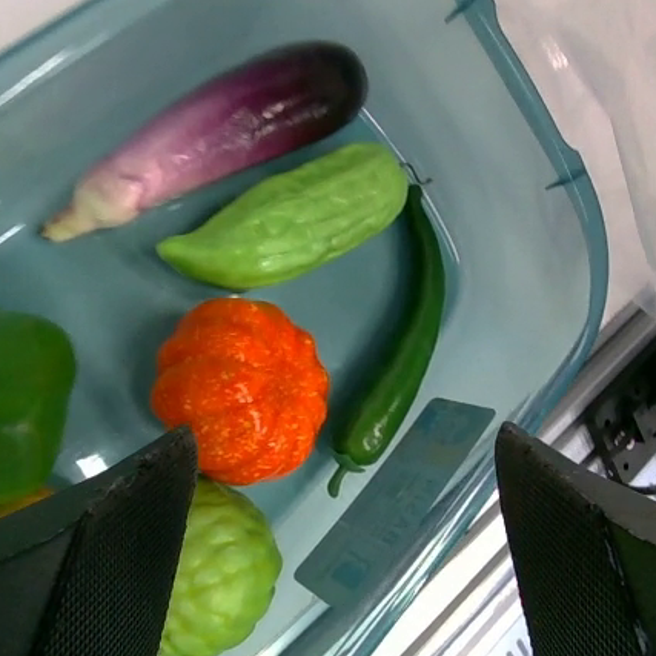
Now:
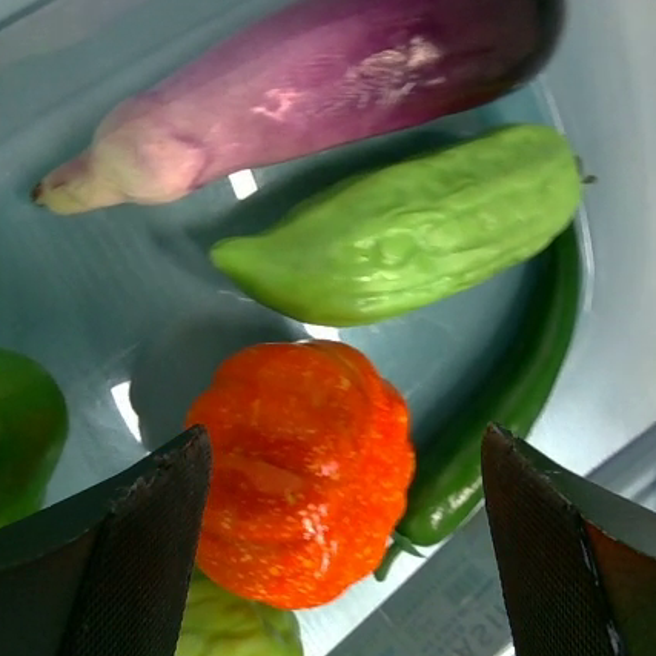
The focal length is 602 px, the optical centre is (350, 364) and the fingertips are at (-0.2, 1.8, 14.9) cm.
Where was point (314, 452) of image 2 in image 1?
[237, 346]
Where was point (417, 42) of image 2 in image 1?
[264, 101]
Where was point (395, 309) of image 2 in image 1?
[288, 268]
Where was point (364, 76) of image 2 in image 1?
[235, 125]
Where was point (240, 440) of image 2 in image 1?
[190, 352]
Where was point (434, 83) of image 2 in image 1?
[283, 125]
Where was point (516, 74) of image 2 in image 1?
[341, 113]
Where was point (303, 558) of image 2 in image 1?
[243, 420]
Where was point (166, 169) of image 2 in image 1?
[120, 198]
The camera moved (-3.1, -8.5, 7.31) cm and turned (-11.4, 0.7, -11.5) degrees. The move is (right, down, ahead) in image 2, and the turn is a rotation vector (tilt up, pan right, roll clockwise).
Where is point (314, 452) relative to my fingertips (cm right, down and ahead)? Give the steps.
Match in image 1: (237, 346)
Lens distortion: small
Corrected for the turn = (237, 346) rotated by (11.4, -0.7, 11.5) degrees = (244, 200)
Shift in y = 200 - 452 = -252 px
Pixels from centre = 200 - 364 = -164 px
Depth = (focal length * move down - pixels from centre * move ahead) / shift = (602 * (-8.5) - (-164) * 7.31) / (-252) = (-5117 - (-1198.84)) / (-252) = -3918.16 / (-252) = 15.5 cm
Right of the camera = (x - centre x) * depth / focal length = (314 - 350) * 15.5 / 602 = -0.9 cm
Down from the camera = (y - centre y) * depth / focal length = (452 - 364) * 15.5 / 602 = 2.3 cm
From the fingertips = (right, down, depth) - fingertips = (-0.9, 2.3, 15.5) - (-0.2, 1.8, 14.9) = (-0.7, 0.5, 0.6) cm
If I closed now, would that point be between the fingertips? yes
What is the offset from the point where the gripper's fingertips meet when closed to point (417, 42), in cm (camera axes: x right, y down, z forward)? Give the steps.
Match in image 1: (264, 101)
Lens distortion: small
Corrected for the turn = (264, 101) rotated by (11.4, -0.7, 11.5) degrees = (319, -72)
Shift in y = -72 - 42 = -114 px
Pixels from centre = -72 - 364 = -436 px
Depth = (focal length * move down - pixels from centre * move ahead) / shift = (602 * (-8.5) - (-436) * 7.31) / (-114) = (-5117 - (-3187.16)) / (-114) = -1929.84 / (-114) = 16.9 cm
Right of the camera = (x - centre x) * depth / focal length = (417 - 350) * 16.9 / 602 = 1.9 cm
Down from the camera = (y - centre y) * depth / focal length = (42 - 364) * 16.9 / 602 = -9.0 cm
From the fingertips = (right, down, depth) - fingertips = (1.9, -9.0, 16.9) - (-0.2, 1.8, 14.9) = (2.1, -10.8, 2.0) cm
If I closed now, would that point be between the fingertips? no
